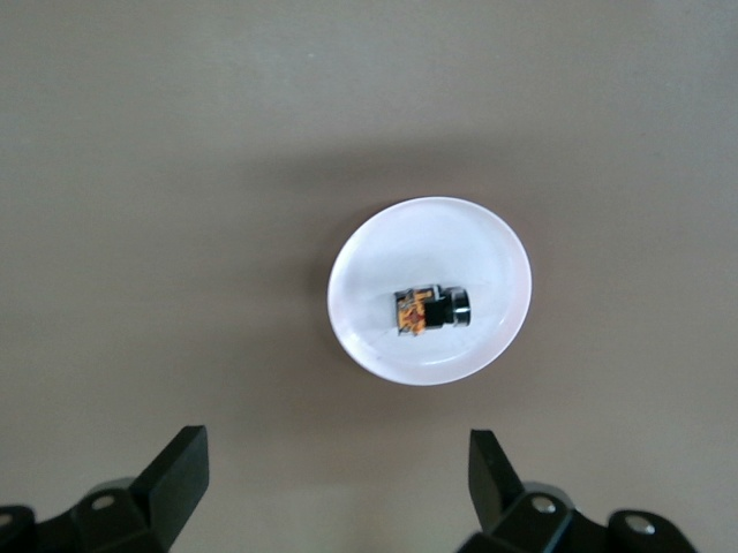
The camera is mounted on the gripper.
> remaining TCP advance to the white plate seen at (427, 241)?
24.9 cm.
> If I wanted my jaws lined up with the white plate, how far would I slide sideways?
6.3 cm to the right.
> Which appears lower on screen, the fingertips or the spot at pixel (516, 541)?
The spot at pixel (516, 541).
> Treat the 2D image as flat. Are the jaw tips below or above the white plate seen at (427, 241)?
Below.
